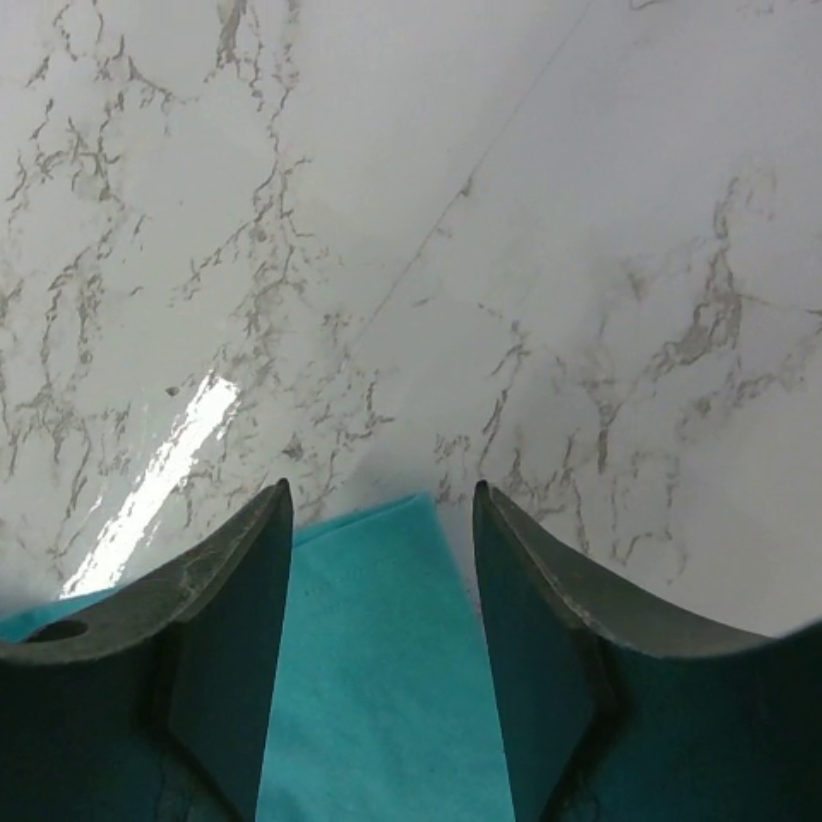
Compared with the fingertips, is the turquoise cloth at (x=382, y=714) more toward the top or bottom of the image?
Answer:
bottom
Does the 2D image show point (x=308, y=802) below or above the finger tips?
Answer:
below
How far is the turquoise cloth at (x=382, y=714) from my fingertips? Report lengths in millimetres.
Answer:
roughly 66 millimeters
